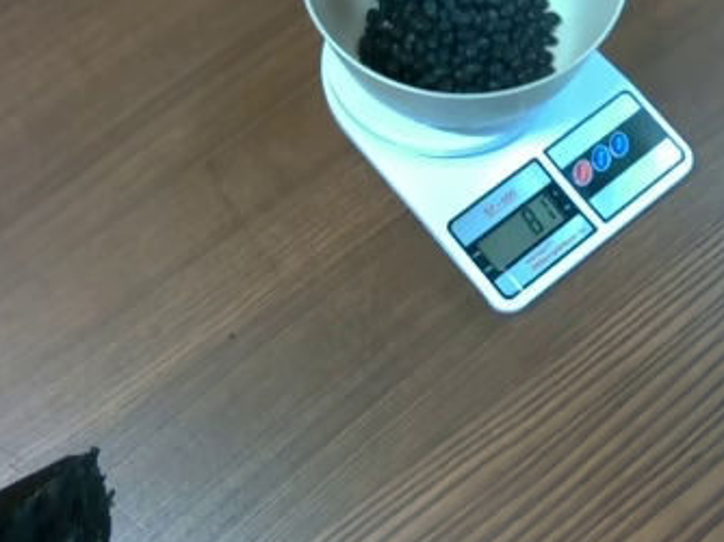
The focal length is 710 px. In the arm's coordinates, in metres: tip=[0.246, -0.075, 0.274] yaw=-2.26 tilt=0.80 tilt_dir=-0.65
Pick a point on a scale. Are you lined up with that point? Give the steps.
Scale: pixel (569, 202)
Where the gripper would land, going straight down: (465, 498)
Error right in the image ≈ 0.059 m
Error up in the image ≈ 0.158 m
Image right, in the arm's axes = (cos(yaw), sin(yaw)) = (cos(-2.26), sin(-2.26)) = (-0.636, -0.772)
Image up, in the arm's axes = (-sin(yaw), cos(yaw)) = (0.772, -0.636)
Move = error right × image right + error up × image up = 0.059 × (-0.636, -0.772) + 0.158 × (0.772, -0.636) = (0.084, -0.146) m
Target = tip + move = (0.246, -0.075) + (0.084, -0.146) = (0.330, -0.221) m
Distance to move = √(0.084² + (-0.146)²) = 0.168 m
Lined up (within 0.02 m)? 0.168 ≥ 0.02, so no
